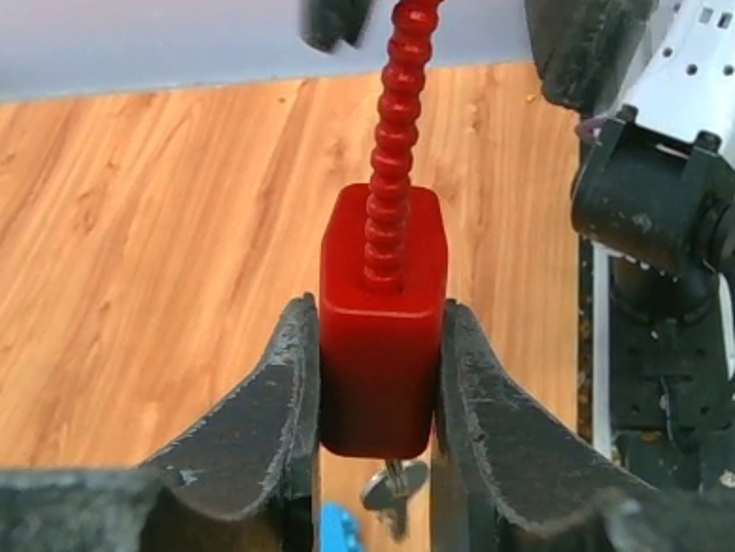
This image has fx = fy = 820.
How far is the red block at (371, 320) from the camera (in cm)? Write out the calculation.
Real span ~ 1.6 cm
Opposite edges: (320, 318), (441, 325)
Span in pixels = sqrt((441 - 320)**2 + (325 - 318)**2) = 121 px
Distance = focal length * real span / span in pixels = 820 * 1.6 / 121 = 10.8 cm
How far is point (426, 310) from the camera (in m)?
0.111
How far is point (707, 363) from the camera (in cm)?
50.1
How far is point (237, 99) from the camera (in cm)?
78.9
